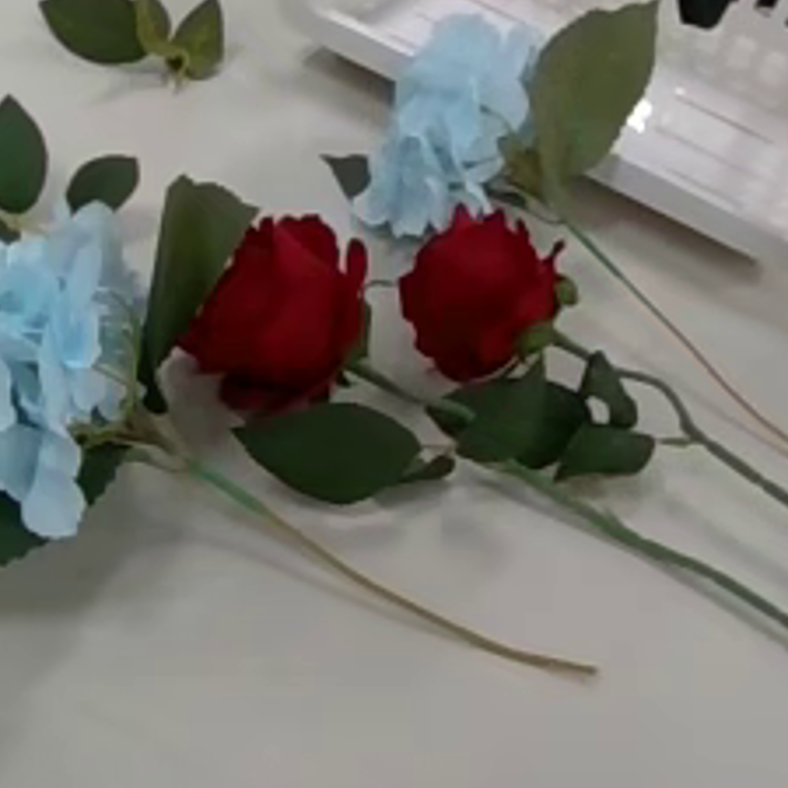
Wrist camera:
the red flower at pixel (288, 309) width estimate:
0.059m.
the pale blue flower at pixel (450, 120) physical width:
0.059m.
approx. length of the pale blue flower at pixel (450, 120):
0.115m.
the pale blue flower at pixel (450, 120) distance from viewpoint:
0.677m.
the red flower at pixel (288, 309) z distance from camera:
0.546m.
